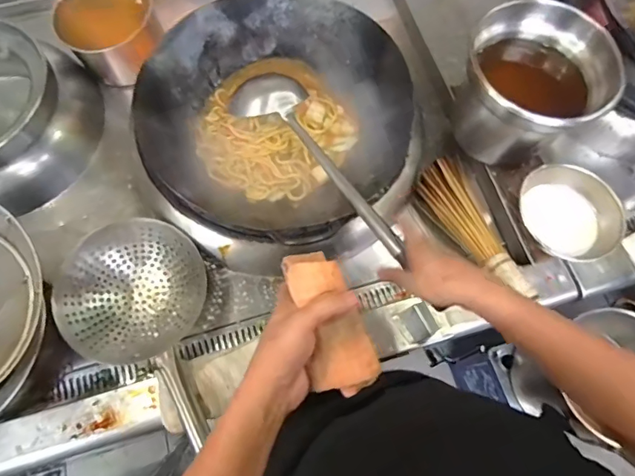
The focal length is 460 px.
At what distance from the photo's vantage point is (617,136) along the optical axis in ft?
2.82

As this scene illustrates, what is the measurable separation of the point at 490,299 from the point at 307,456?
243mm

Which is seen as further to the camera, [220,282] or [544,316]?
[220,282]

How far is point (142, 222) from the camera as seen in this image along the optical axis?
0.77m

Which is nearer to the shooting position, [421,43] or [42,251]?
[42,251]

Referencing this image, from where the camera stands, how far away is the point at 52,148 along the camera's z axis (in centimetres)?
88.6

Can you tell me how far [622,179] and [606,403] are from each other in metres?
0.68

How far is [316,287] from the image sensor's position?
445mm

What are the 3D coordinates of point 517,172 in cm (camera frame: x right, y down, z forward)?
(38.0, -12.5, 85.7)

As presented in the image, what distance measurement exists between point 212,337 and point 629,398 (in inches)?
23.87

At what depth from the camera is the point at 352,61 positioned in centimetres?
80.2

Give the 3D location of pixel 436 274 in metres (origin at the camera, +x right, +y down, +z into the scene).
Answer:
(0.132, 0.040, 0.507)

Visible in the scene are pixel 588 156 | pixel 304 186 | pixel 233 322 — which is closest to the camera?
pixel 304 186

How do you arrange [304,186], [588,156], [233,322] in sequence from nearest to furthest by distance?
[304,186]
[233,322]
[588,156]

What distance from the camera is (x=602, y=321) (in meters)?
1.03

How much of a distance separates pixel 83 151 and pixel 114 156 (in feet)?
0.22

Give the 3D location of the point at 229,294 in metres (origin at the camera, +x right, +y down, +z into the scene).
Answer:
(-0.156, 0.099, 0.818)

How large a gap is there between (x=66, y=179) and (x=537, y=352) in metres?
0.90

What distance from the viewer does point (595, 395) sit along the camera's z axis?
1.337 feet

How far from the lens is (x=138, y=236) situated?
0.78m

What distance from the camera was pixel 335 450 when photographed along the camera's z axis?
474 millimetres

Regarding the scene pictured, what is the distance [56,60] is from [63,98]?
77 millimetres

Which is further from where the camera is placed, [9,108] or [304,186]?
[9,108]
